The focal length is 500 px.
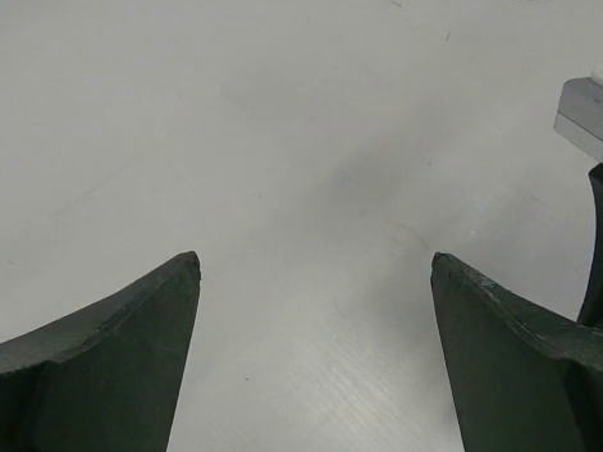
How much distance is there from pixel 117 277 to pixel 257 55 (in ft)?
0.830

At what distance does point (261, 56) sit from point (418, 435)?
0.371 metres

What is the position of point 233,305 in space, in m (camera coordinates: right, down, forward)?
(-0.054, 0.063, 0.404)

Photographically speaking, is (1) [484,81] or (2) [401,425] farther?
(1) [484,81]

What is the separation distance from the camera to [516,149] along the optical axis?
0.476 meters

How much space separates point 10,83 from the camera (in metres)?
0.470

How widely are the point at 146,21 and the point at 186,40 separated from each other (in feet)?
0.158

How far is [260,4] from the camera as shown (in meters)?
0.525

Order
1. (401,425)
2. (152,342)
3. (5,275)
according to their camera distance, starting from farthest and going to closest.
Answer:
1. (5,275)
2. (401,425)
3. (152,342)

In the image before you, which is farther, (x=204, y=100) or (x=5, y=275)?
(x=204, y=100)

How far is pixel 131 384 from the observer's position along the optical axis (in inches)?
3.94

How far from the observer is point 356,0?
1.760ft

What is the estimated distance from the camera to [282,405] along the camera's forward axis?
0.378 metres

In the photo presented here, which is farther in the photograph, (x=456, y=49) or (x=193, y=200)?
(x=456, y=49)

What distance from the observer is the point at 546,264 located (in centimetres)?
43.3

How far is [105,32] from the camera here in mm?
499

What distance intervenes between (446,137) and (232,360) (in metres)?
0.282

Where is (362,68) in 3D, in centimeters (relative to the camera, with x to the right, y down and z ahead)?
(6.2, -16.0, 50.2)

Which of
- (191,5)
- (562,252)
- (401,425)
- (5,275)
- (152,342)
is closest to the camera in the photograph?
(152,342)

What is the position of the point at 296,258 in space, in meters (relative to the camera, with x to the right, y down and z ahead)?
(-0.004, 0.026, 0.422)

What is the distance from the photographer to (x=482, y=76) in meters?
0.508

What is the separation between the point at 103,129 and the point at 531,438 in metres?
0.451

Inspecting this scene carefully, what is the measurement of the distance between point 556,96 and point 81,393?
542 mm
